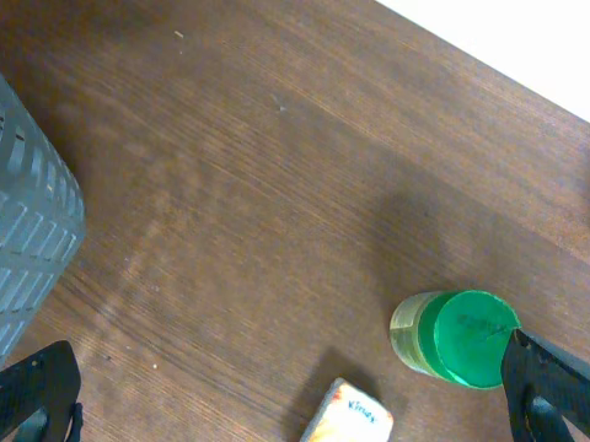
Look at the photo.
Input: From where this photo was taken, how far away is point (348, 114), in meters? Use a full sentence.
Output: Point (348, 114) sits 0.397 m from the camera.
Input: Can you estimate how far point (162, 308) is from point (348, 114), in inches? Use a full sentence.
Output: The actual distance between point (348, 114) and point (162, 308) is close to 9.9 in.
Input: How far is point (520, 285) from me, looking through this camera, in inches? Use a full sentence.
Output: From the lens, point (520, 285) is about 15.0 in away.
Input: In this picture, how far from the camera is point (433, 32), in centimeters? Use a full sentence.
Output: Seen from the camera, point (433, 32) lies at a depth of 43.5 cm.
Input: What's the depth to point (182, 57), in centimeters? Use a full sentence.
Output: Measured from the camera, point (182, 57) is 38.6 cm away.
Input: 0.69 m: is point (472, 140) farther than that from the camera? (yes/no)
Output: No.
